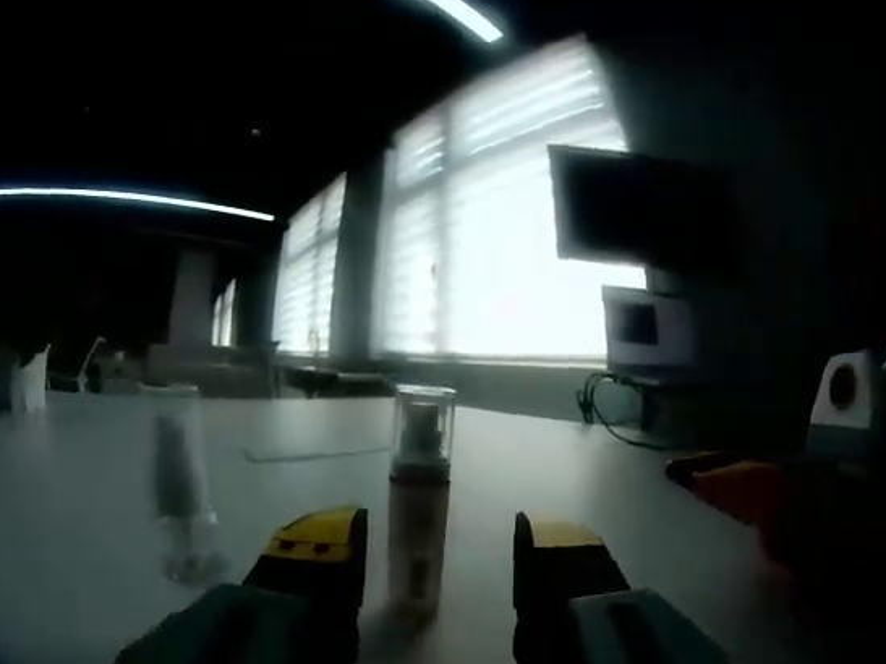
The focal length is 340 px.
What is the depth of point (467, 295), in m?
1.760
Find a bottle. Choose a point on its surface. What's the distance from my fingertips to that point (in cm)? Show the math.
Where the fingertips would meet: pixel (417, 501), depth ≈ 12.4 cm
Bottle: pixel (425, 410), depth ≈ 15.0 cm
Ahead = object depth - fingertip depth = 15.0 - 12.4 = 2.6 cm
Right of the fingertips ≈ 0.3 cm
Down from the fingertips ≈ -3.3 cm
Straight-line distance = √(ahead² + right² + down²) = √(2.6² + 0.3² + (-3.3)²) = 4.2 cm
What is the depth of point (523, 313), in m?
1.502
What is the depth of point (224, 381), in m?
1.015
